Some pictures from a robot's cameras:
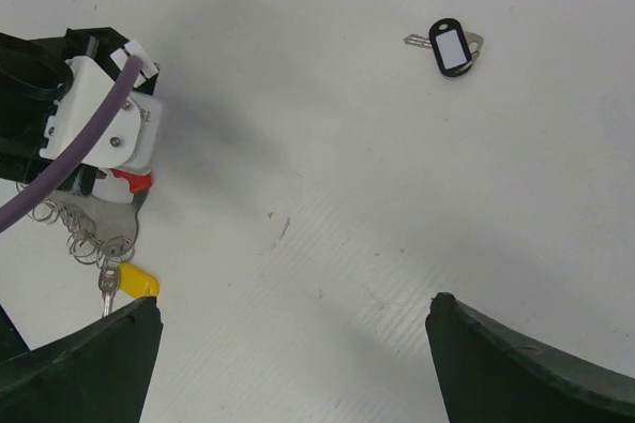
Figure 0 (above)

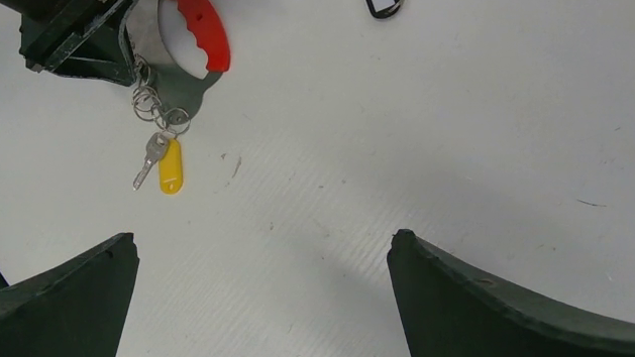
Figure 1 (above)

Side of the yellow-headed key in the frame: left.
